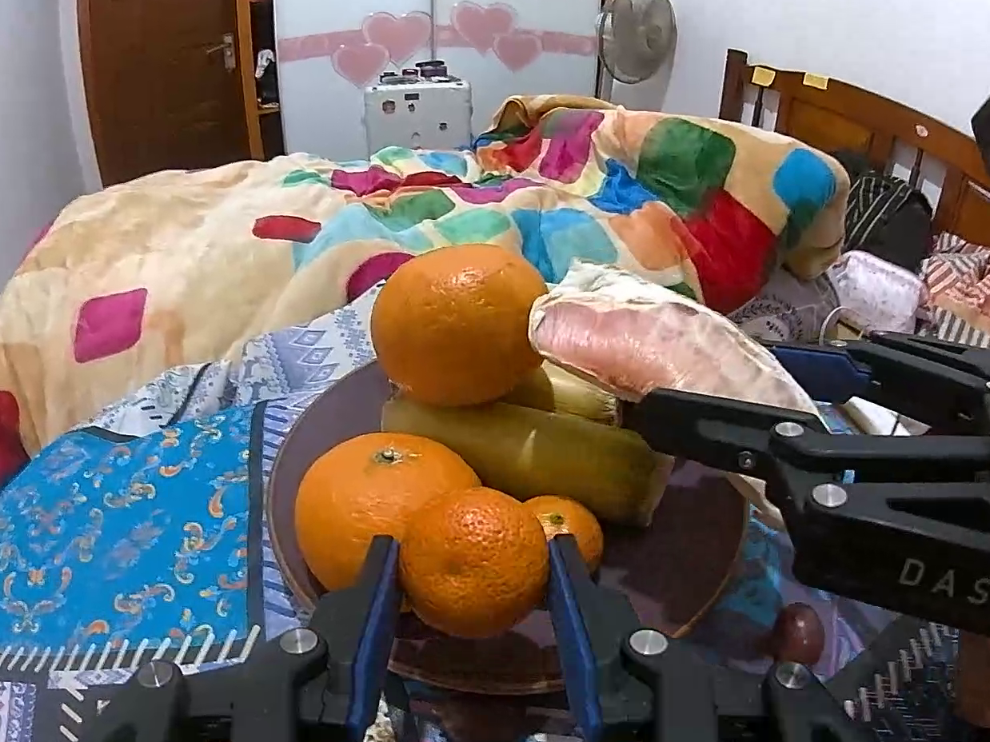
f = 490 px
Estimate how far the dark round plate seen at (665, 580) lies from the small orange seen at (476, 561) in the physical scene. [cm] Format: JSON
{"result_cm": 9.1}

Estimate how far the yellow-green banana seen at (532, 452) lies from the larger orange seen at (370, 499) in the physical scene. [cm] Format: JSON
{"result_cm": 6.2}

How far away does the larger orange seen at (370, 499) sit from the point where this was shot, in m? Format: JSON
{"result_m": 0.137}

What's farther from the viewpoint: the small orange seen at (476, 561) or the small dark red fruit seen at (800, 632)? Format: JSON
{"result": "small dark red fruit"}

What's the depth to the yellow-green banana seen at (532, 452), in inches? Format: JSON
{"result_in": 6.8}

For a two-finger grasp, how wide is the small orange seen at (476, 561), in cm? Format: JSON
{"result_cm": 3.3}

